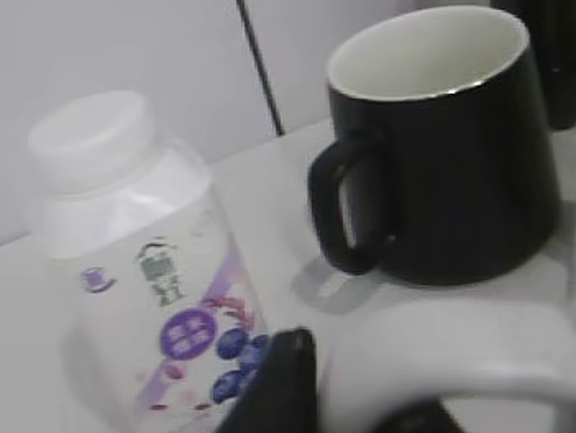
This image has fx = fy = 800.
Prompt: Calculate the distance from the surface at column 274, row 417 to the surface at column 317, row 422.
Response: 0.5 cm

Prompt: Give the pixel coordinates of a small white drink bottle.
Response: column 146, row 268

